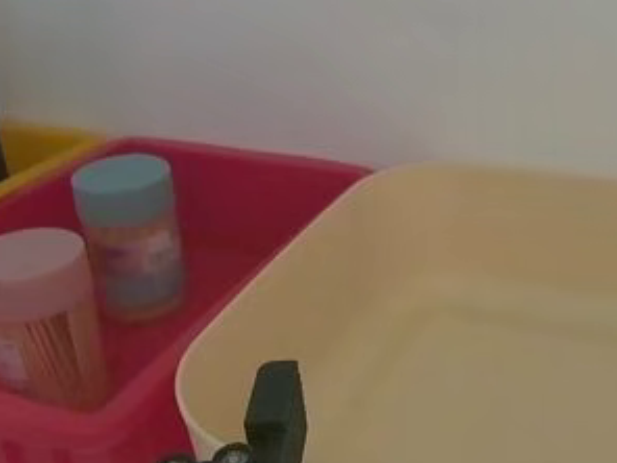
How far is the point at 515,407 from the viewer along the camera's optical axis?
374mm

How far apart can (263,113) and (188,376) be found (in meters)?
0.233

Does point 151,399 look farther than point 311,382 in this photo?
No

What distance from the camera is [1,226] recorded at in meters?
0.450

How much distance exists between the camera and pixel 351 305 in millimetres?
424

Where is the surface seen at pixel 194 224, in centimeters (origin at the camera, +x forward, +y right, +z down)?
(52.5, -6.8, -0.5)

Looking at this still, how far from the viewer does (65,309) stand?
14.26 inches

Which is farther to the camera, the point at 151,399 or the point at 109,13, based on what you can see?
the point at 109,13

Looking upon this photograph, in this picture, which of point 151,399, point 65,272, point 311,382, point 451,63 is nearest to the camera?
point 151,399

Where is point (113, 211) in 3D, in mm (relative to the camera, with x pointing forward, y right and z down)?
(429, -95, -10)

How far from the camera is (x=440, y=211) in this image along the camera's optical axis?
450mm

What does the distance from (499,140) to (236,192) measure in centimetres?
16.2

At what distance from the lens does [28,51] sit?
1.845 feet

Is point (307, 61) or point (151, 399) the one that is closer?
point (151, 399)

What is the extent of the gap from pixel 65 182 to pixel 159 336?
0.355 feet

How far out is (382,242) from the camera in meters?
0.443

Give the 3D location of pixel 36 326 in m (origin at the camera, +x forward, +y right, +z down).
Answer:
(0.357, -0.109, 0.039)

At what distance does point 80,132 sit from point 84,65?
0.139 ft

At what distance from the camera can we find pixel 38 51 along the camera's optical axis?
558mm

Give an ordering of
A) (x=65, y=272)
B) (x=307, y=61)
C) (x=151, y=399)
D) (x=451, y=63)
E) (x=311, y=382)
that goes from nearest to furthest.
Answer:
(x=151, y=399), (x=65, y=272), (x=311, y=382), (x=451, y=63), (x=307, y=61)

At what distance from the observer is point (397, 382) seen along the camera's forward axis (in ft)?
1.309

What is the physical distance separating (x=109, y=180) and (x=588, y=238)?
0.250 meters

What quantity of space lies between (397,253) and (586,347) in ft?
0.377
